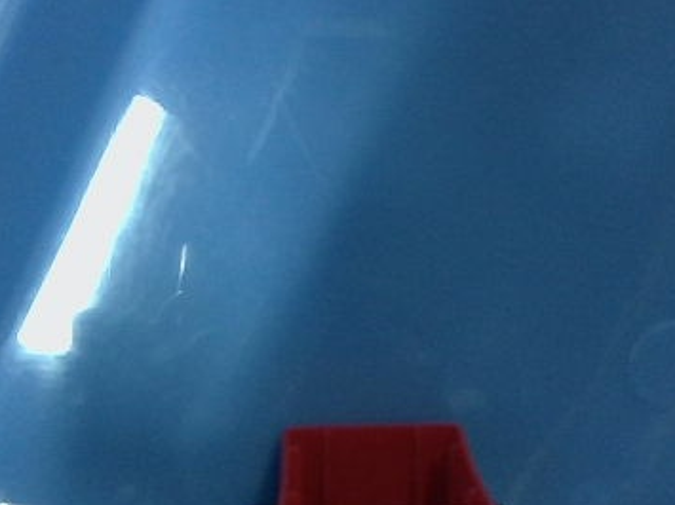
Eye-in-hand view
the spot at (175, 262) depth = 14.5 cm
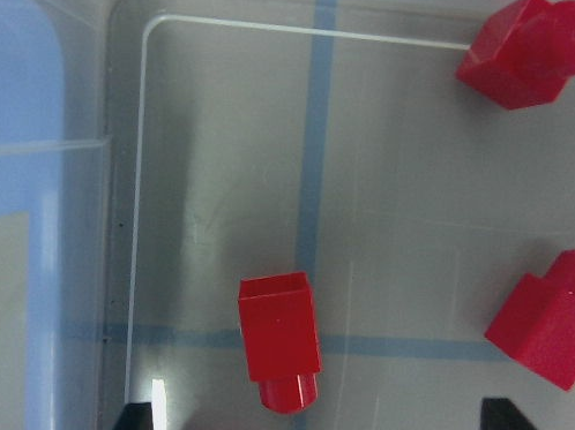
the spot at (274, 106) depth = 24.0 cm
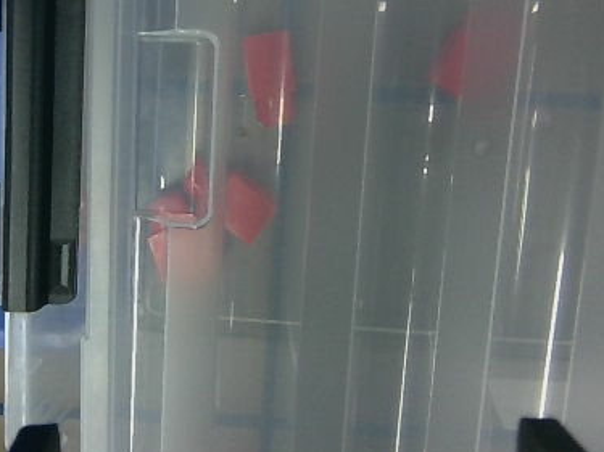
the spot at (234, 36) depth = 28.9 cm
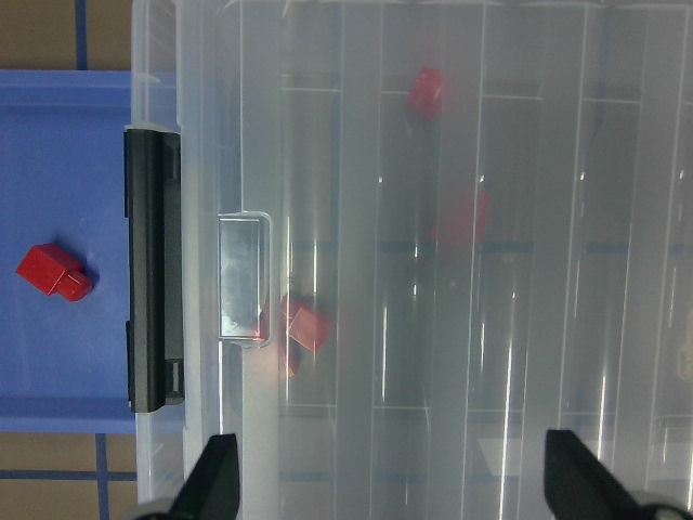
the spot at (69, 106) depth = 45.7 cm
